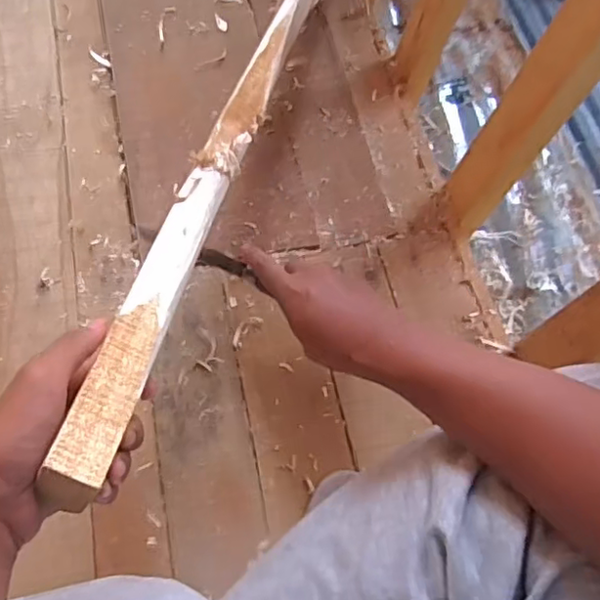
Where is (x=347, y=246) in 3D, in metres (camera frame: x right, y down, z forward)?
(0.048, -0.058, 0.682)

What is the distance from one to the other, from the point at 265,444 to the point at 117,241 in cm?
26.3

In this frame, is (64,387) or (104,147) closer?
(64,387)

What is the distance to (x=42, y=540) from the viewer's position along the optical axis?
0.506 meters

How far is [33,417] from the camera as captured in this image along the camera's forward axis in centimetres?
29.8

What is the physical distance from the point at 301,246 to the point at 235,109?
7.69 inches

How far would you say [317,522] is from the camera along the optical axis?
0.485 metres

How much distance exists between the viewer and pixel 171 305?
38.7cm

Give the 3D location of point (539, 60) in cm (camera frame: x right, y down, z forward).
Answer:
(19.9, -20.4, 54.9)

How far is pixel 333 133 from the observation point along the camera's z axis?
735 millimetres

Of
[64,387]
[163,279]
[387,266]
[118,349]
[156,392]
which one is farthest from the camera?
[387,266]

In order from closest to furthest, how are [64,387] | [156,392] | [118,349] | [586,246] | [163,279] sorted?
[64,387] → [118,349] → [163,279] → [156,392] → [586,246]

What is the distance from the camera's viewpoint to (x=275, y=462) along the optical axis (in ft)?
1.890

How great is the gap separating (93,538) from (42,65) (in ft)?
1.822

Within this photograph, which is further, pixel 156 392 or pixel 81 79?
pixel 81 79

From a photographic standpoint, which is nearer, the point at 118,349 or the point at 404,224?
the point at 118,349

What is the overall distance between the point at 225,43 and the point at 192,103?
0.104 m

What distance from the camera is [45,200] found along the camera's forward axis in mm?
642

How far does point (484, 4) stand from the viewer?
4.713 feet

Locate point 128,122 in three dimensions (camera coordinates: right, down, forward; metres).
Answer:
(-0.204, -0.210, 0.701)

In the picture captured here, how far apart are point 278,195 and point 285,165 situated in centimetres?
4.4

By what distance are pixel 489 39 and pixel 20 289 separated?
1194mm

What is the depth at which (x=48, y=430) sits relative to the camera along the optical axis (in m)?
0.303
